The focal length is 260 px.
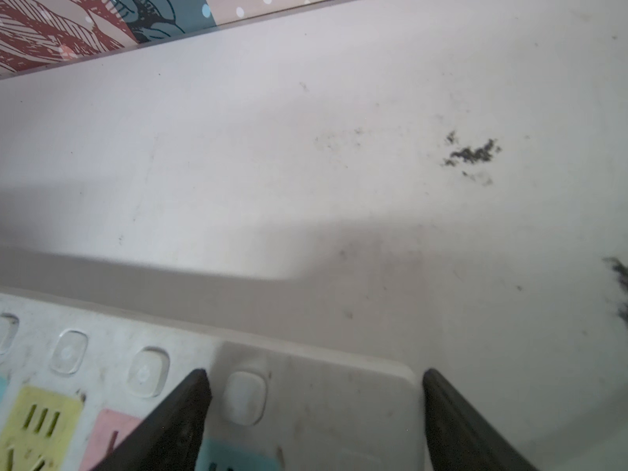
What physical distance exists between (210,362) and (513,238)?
0.14 meters

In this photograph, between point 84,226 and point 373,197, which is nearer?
point 373,197

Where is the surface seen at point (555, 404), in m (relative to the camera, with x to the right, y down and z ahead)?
(0.093, 0.061, 0.103)

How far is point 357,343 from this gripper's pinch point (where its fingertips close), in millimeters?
35

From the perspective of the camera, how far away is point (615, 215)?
11.9 centimetres

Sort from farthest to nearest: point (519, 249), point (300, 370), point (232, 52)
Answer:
point (232, 52) > point (519, 249) > point (300, 370)

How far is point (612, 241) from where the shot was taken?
0.12m

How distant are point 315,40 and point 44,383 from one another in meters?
0.24

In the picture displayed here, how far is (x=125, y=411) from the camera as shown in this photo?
3.97 inches

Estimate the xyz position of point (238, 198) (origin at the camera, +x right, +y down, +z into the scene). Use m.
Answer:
(-0.046, -0.022, 0.161)

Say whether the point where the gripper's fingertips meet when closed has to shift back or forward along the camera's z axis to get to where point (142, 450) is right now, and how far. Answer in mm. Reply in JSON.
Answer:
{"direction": "back", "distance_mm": 33}

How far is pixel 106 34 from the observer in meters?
0.27

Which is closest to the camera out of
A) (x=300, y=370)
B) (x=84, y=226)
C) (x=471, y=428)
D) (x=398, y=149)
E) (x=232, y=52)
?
(x=471, y=428)

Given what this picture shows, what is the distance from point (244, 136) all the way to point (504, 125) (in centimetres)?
15.5

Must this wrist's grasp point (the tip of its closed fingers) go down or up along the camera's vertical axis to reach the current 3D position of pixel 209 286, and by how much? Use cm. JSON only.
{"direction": "up", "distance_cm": 2.3}

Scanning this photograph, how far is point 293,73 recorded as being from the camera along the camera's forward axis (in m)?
0.19

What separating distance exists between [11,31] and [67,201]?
227mm

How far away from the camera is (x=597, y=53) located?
0.15m

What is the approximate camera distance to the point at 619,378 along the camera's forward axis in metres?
0.10

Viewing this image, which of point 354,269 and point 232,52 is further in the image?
point 232,52

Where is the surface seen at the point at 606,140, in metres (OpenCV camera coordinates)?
(0.146, -0.045, 0.131)

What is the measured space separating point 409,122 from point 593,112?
0.302 feet

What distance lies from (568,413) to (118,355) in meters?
0.18

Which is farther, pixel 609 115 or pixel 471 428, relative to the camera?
pixel 609 115

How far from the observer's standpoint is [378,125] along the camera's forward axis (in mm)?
159

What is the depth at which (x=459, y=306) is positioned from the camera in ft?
0.39

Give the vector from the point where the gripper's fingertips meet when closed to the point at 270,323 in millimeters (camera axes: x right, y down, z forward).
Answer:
(-21, -8, 38)
